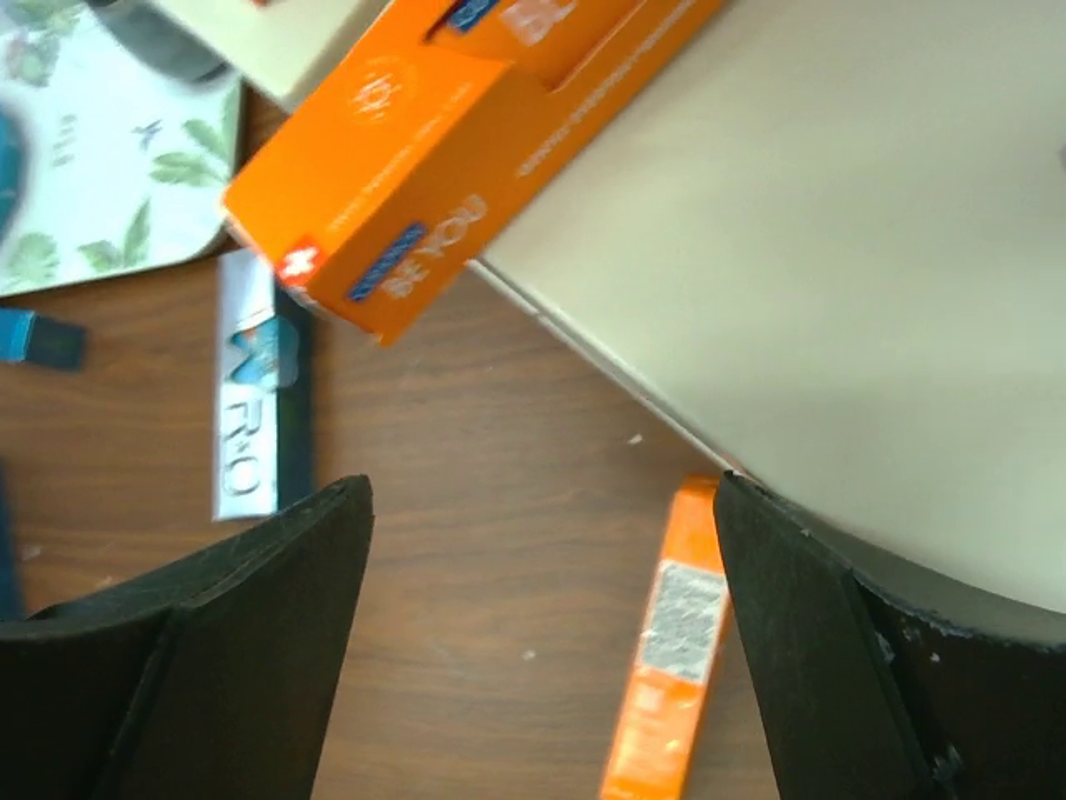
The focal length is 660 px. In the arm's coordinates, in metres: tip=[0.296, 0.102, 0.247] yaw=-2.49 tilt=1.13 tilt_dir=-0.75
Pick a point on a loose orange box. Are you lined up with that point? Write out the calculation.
Loose orange box: at (667, 667)
Spot straight below the gripper: (677, 528)
Gap right in the picture ≈ -0.008 m
Gap up in the picture ≈ -0.068 m
Picture right, in the arm's axes = (cos(yaw), sin(yaw)) = (cos(-2.49), sin(-2.49)) = (-0.795, -0.606)
Picture up, in the arm's axes = (-sin(yaw), cos(yaw)) = (0.606, -0.795)
Move = gap right * picture right + gap up * picture up = -0.008 * (-0.795, -0.606) + (-0.068) * (0.606, -0.795) = (-0.035, 0.059) m
Goal = tip + move = (0.296, 0.102) + (-0.035, 0.059) = (0.261, 0.161) m
Distance to move = sqrt((-0.035)^2 + 0.059^2) = 0.069 m
Lined up (within 0.02 m)? 0.069 >= 0.02, so no
